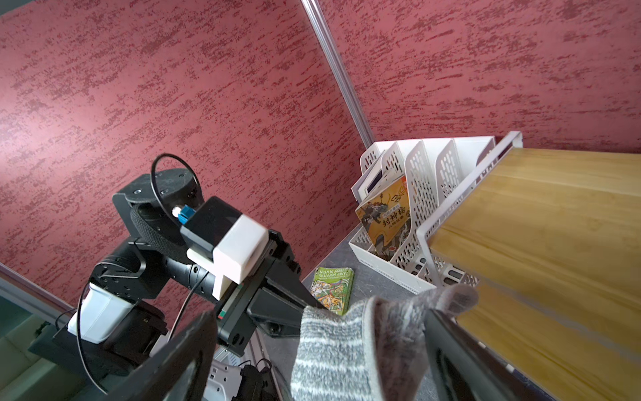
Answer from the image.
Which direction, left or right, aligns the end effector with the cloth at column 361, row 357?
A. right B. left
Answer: A.
